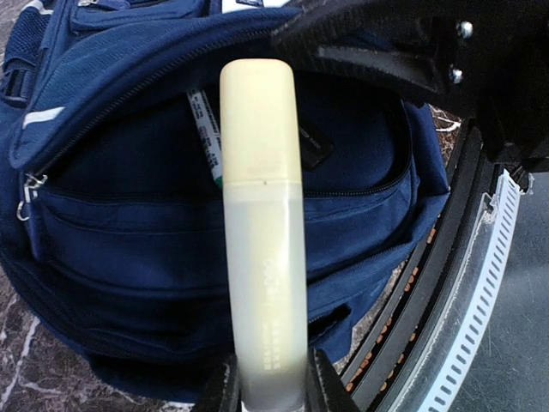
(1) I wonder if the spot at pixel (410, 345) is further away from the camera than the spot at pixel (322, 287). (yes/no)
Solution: yes
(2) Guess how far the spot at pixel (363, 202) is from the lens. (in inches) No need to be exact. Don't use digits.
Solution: six inches
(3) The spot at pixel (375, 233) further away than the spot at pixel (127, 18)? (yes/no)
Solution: no
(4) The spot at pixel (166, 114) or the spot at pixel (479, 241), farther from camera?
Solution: the spot at pixel (479, 241)
